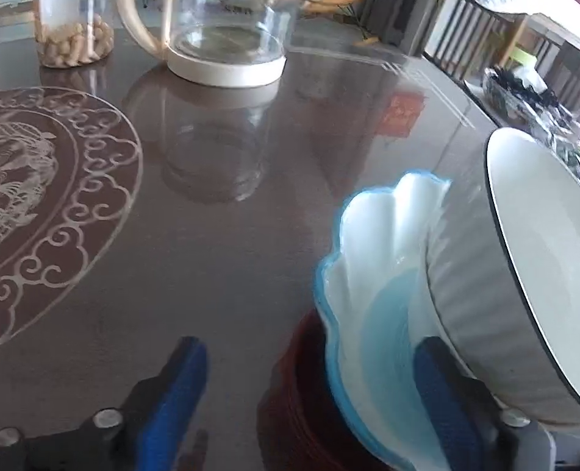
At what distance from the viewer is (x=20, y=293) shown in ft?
0.60

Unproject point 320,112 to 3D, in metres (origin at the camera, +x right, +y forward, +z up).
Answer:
(0.032, 0.385, 0.131)

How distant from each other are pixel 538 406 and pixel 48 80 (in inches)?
19.32

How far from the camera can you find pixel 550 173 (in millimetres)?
134

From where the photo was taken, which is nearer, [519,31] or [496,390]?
[496,390]

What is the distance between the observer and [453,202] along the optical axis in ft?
0.35

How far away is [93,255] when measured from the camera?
0.700 feet

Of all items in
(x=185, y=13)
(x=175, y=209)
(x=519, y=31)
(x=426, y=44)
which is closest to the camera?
(x=175, y=209)

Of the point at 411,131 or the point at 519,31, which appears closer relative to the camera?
the point at 411,131

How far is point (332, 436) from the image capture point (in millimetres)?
126

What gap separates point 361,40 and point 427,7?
1.591ft

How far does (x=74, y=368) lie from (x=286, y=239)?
15.8 centimetres

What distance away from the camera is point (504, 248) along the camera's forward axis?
0.268 feet

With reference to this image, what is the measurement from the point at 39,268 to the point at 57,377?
74 mm

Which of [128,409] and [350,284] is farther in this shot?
[350,284]

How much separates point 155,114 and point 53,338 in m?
0.23

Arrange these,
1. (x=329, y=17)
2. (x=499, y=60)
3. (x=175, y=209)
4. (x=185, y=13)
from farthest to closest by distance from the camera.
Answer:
(x=329, y=17)
(x=499, y=60)
(x=185, y=13)
(x=175, y=209)

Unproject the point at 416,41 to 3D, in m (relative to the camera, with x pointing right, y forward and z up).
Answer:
(0.792, 2.082, 1.256)

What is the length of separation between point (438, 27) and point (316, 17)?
82.7cm

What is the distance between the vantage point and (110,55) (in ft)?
1.31

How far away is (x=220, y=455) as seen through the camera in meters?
0.15

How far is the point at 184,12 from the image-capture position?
34.5cm

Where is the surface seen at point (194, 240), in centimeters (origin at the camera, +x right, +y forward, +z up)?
(-6.2, 23.8, -0.3)
